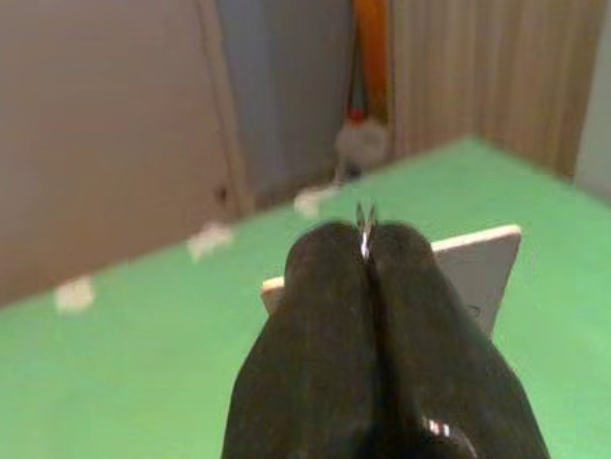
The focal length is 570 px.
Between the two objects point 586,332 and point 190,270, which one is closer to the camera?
point 586,332

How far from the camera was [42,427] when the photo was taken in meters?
0.412

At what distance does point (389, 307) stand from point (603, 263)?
1.542ft

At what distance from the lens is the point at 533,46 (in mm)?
723

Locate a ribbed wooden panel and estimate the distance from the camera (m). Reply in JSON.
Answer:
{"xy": [505, 3], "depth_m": 0.737}

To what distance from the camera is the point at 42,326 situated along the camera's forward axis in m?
0.502

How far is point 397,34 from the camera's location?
0.942 metres

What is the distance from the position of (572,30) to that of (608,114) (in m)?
0.194

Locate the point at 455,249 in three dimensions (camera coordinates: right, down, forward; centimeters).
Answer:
(2.8, 0.4, 10.8)

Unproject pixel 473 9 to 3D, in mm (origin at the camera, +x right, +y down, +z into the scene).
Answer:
(238, -313, 788)

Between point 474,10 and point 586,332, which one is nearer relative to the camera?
point 586,332

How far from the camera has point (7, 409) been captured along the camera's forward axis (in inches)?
16.97

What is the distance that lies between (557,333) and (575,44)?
41.5 centimetres

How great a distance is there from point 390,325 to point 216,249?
503 millimetres

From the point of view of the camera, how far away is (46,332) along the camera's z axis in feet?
1.621

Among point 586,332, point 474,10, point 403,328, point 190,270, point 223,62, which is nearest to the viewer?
point 403,328

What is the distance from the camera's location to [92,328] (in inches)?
19.36

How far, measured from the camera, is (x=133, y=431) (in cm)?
39.9
